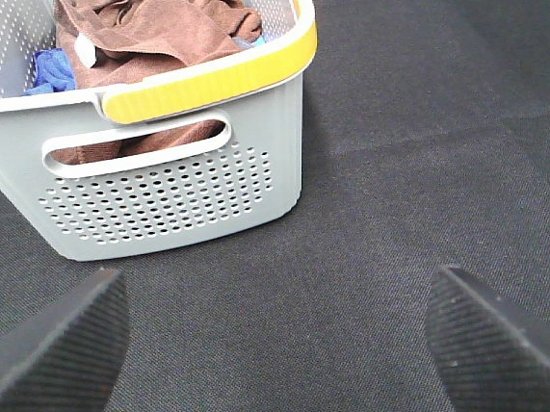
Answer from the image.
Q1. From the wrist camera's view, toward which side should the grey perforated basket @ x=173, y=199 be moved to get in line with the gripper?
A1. Right.

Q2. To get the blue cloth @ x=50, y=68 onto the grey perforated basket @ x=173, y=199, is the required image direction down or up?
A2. Down.

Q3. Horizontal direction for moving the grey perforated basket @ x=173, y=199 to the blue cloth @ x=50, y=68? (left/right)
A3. Left.

